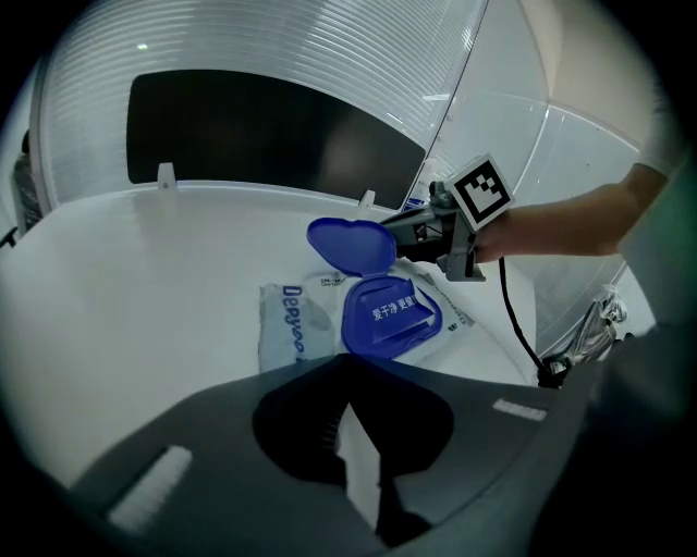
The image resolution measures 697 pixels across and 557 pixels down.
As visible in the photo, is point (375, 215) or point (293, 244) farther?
point (375, 215)

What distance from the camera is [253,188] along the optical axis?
0.318 m

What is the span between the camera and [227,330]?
101mm

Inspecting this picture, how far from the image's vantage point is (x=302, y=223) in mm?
269

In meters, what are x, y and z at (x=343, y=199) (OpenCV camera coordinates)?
(-0.017, -0.224, 0.445)

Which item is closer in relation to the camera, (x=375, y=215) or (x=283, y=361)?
(x=283, y=361)

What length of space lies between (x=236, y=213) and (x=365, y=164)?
13.68 inches

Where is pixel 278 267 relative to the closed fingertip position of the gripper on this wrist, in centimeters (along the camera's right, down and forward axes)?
(-8.6, -6.5, 6.2)

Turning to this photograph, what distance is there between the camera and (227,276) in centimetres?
13.6

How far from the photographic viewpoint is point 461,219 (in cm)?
16.4

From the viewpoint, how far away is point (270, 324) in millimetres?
111

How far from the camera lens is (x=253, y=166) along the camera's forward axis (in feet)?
0.936

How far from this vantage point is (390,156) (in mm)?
405

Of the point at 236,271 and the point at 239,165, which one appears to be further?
the point at 239,165

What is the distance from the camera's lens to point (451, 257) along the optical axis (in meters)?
0.197

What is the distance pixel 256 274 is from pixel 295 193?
11.98 inches

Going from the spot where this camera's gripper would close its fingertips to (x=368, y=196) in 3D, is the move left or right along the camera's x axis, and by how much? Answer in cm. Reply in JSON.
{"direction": "right", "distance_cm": 5.0}

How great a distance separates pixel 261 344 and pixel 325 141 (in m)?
0.418

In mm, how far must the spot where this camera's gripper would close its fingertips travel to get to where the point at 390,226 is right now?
163

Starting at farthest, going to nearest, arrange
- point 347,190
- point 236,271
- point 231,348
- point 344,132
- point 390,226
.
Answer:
1. point 347,190
2. point 344,132
3. point 390,226
4. point 236,271
5. point 231,348

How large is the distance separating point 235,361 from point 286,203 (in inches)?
12.37

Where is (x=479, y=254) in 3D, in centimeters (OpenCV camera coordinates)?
(18.4, -3.3, 19.6)

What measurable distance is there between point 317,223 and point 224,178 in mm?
298

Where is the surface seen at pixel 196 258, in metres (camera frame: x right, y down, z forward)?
(-0.162, -0.020, 0.137)

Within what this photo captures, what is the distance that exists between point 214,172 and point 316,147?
231 mm

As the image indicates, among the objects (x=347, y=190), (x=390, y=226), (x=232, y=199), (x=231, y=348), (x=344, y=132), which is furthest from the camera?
(x=347, y=190)
